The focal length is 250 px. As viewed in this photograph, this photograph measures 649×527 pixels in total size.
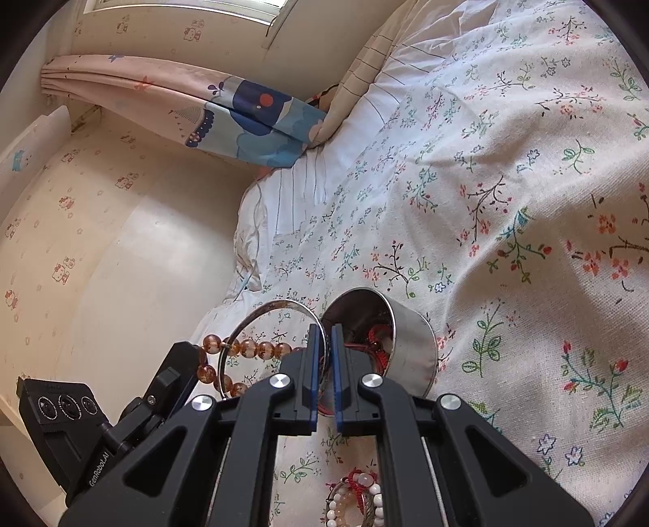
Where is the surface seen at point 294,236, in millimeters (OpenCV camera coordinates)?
(-85, -95, 661)

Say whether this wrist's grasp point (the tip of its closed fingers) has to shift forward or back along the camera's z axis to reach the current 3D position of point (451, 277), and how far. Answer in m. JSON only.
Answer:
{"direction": "forward", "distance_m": 0.038}

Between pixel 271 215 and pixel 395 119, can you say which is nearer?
pixel 395 119

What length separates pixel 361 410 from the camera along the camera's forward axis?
70mm

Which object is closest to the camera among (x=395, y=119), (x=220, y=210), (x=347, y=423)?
(x=347, y=423)

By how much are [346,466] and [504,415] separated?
0.14 metres

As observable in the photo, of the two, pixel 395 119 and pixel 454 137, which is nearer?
pixel 454 137

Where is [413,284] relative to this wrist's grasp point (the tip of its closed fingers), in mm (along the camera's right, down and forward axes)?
(72, -26, 71)

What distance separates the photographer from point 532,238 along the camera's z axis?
0.291 feet

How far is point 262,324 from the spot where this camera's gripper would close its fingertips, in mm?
405

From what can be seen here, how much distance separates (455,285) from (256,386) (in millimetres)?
136

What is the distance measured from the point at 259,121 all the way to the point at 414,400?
3.198 ft

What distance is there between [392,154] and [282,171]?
598 millimetres

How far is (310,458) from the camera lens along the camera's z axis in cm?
19.9

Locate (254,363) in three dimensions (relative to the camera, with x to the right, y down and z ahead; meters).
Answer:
(-0.137, 0.175, 0.444)

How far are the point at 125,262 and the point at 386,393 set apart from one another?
104.2 cm

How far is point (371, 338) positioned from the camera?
0.610ft

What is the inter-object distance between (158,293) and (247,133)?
680mm

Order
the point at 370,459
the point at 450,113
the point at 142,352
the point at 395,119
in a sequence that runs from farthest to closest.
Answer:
1. the point at 142,352
2. the point at 395,119
3. the point at 450,113
4. the point at 370,459

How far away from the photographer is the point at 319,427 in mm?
214

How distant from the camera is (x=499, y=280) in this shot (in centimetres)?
11.6

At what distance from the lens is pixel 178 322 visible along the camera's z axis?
775 mm

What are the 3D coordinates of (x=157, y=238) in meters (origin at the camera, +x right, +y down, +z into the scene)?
(-0.689, -0.135, 0.843)

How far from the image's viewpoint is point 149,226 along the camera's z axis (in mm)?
843

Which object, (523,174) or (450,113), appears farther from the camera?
(450,113)

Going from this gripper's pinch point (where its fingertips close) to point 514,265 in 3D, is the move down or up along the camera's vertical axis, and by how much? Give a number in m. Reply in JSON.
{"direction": "up", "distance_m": 0.040}

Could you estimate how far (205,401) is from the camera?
65 millimetres
